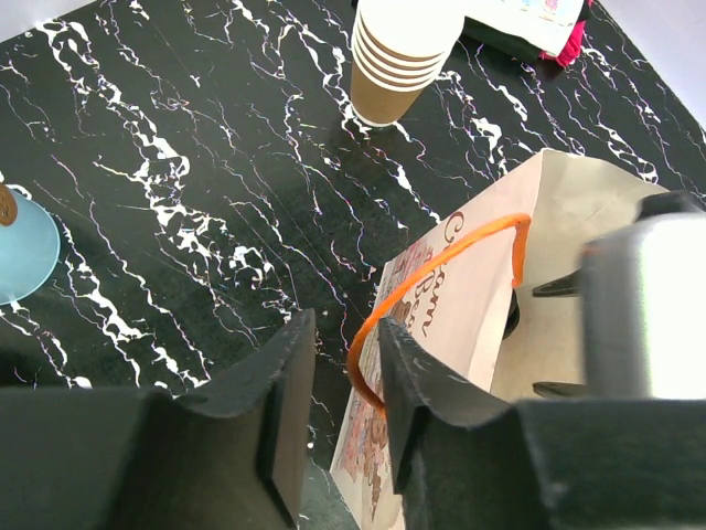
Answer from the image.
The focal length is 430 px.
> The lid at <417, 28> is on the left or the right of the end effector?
The side of the gripper that the lid at <417, 28> is on is the right.
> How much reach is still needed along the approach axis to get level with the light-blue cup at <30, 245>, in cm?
To be level with the light-blue cup at <30, 245>, the gripper must still advance 16.3 cm.
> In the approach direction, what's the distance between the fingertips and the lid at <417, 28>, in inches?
Looking down the gripper's axis, the fingertips are behind the lid at <417, 28> by 11.5 in.
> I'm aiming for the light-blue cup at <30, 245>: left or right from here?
Measured against the claw, the light-blue cup at <30, 245> lies left.
